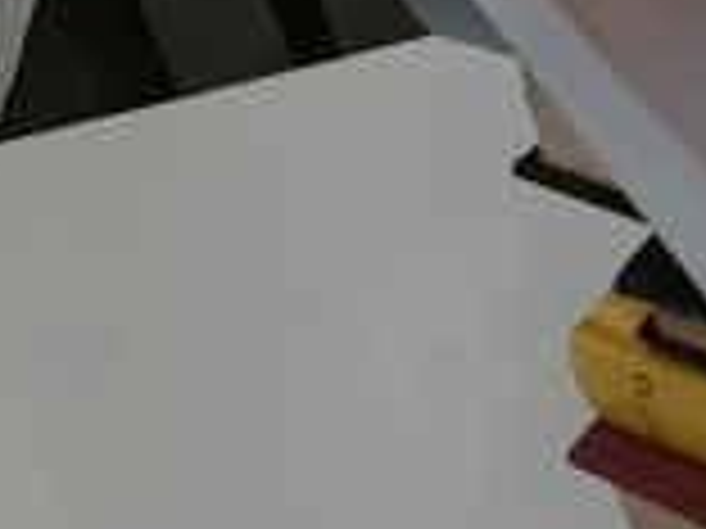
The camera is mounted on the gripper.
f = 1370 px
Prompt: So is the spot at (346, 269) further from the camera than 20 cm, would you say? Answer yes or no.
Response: Yes.

